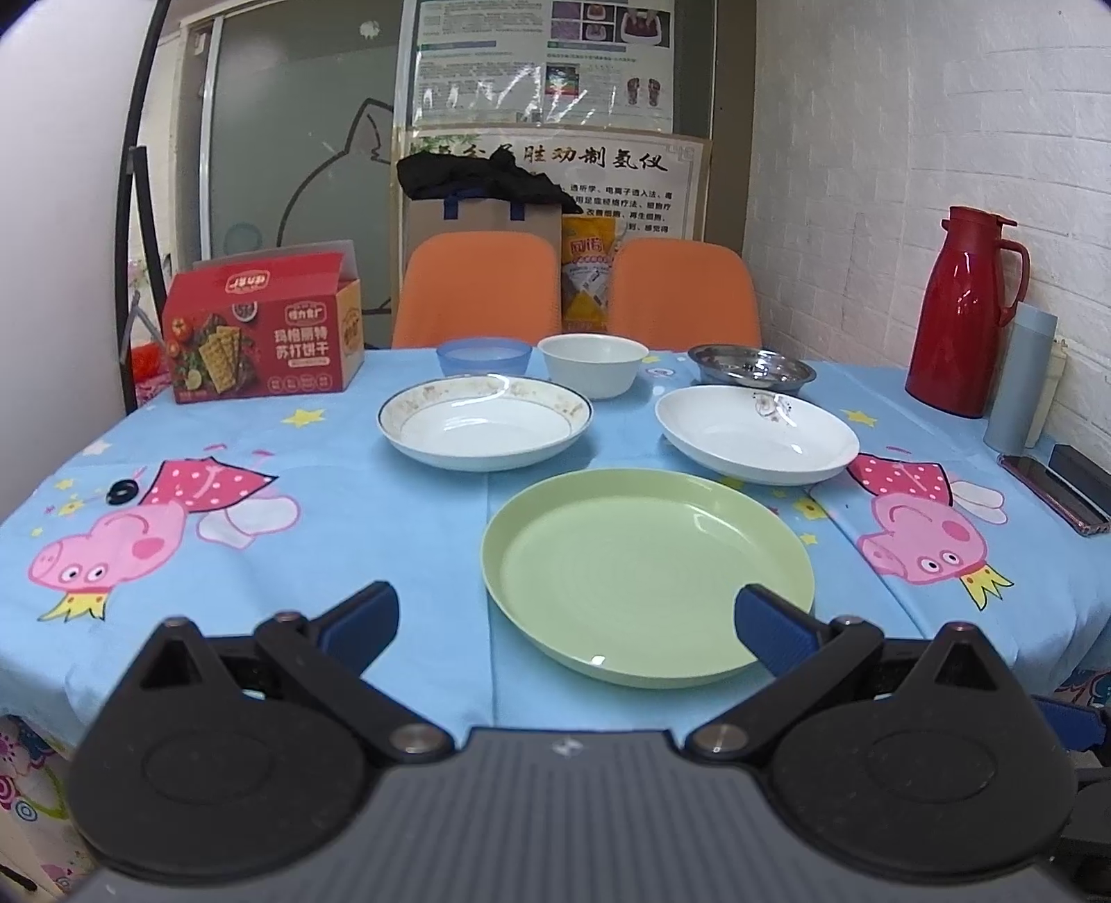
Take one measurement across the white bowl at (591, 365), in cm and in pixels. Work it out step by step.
Actual span ≈ 9.0 cm
Opposite edges: (545, 359), (637, 372)
Span in the image = √((637 - 545)² + (372 - 359)²) = 93 px
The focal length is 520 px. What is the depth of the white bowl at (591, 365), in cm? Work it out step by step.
Distance from the camera = focal length × actual span / span in the image = 520 × 9.0 / 93 = 50.3 cm
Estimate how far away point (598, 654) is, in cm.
22.3
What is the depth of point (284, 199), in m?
1.301
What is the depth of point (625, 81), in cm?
122.0
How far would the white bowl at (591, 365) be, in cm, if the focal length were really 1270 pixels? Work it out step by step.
Distance from the camera = focal length × actual span / span in the image = 1270 × 9.0 / 93 = 122.9 cm
